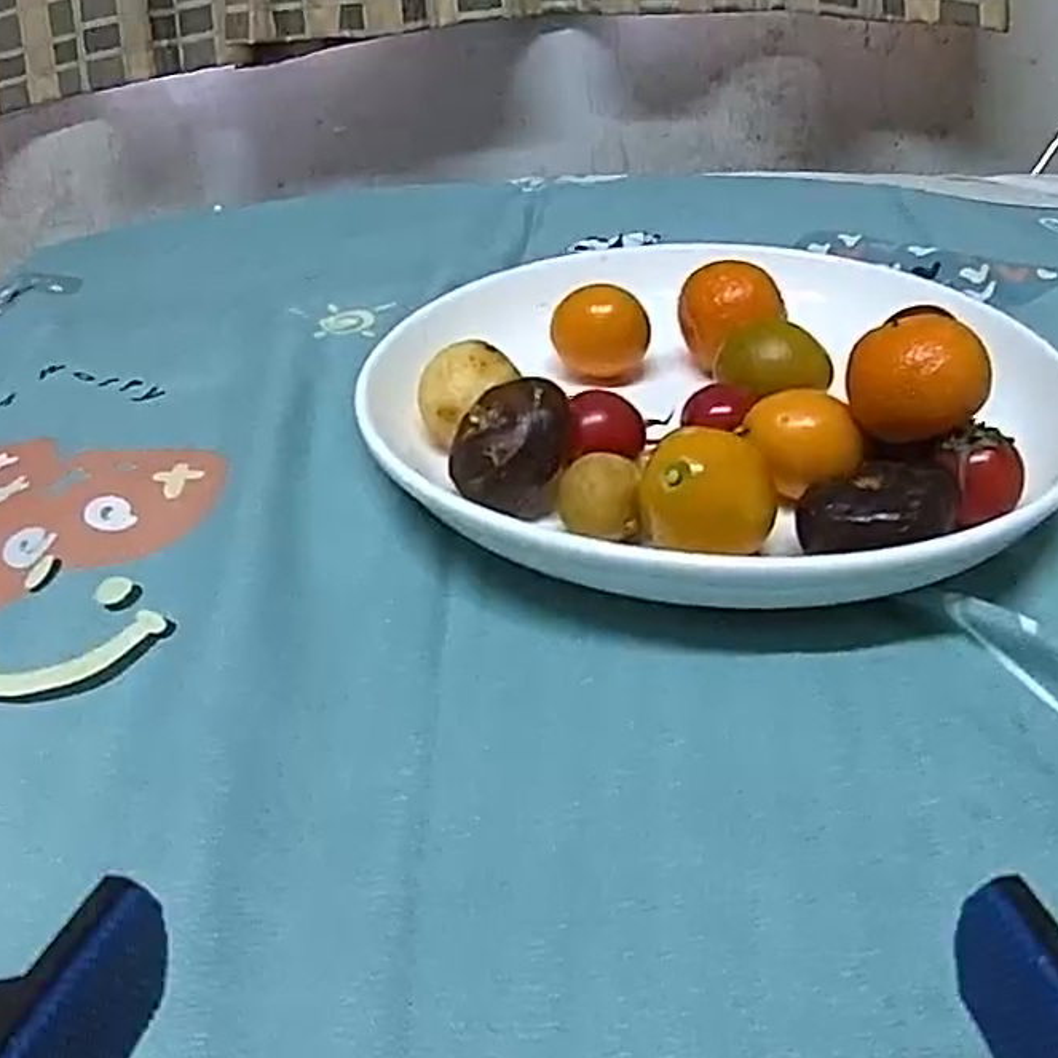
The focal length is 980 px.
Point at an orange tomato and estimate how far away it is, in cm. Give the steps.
Pixel: (597, 327)
Edge pixels: (549, 332), (650, 332)
Span in pixels = 650 − 549 = 101 px
Real span ≈ 3.8 cm
Depth = focal length × real span ÷ span in pixels = 980 × 3.8 ÷ 101 = 36.9 cm
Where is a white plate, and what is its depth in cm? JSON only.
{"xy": [836, 299], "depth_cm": 40.0}
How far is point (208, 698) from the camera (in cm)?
24.3
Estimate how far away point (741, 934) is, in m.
0.19
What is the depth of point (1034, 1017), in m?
0.09
